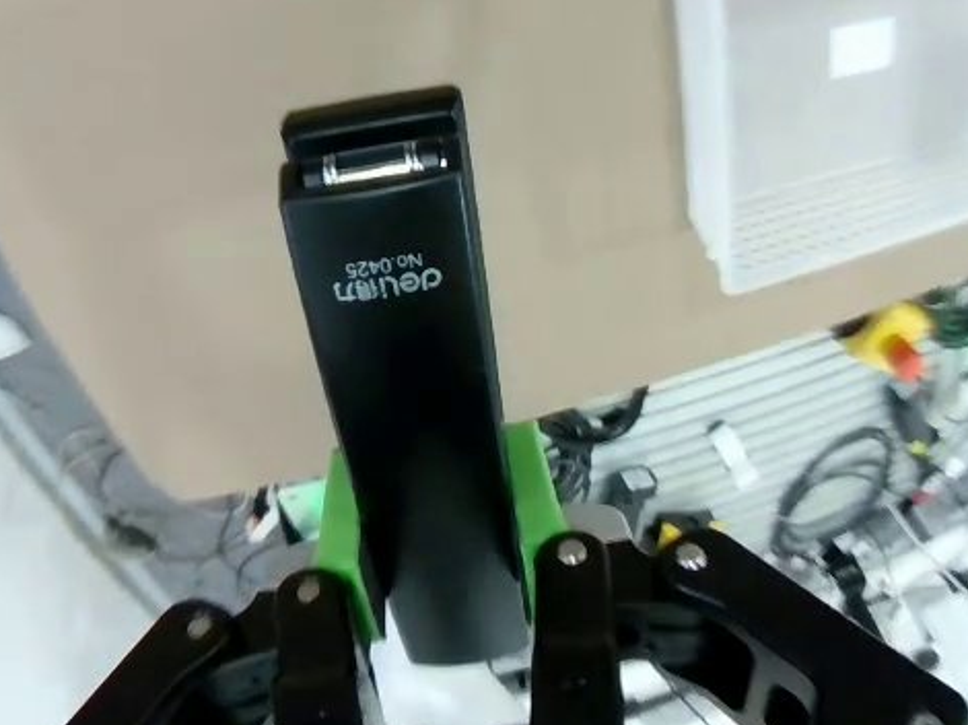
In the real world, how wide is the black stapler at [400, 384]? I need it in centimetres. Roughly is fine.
3

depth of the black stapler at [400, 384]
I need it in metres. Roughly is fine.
0.11

